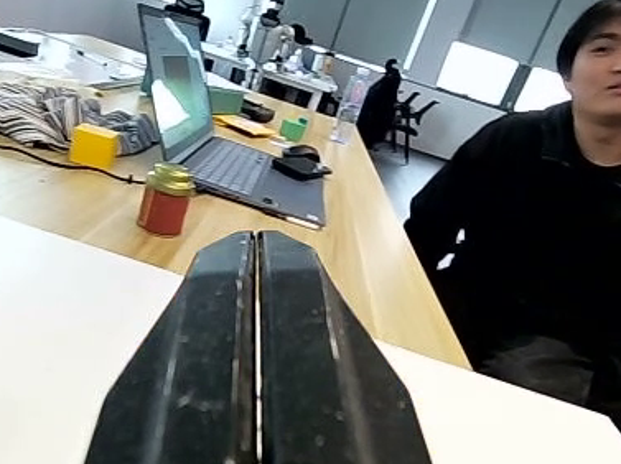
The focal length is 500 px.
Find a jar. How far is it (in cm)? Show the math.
Position in the image: (170, 185)
Endpoints: (160, 235), (174, 165)
Size in pixels = sqrt((174 - 160)**2 + (235 - 165)**2) = 71 px
Real size ~ 7.8 cm
Depth = focal length * real size / size in pixels = 500 * 7.8 / 71 = 54.9 cm
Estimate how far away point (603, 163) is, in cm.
90.4
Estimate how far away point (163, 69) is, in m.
0.778
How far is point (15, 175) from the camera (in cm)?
59.3
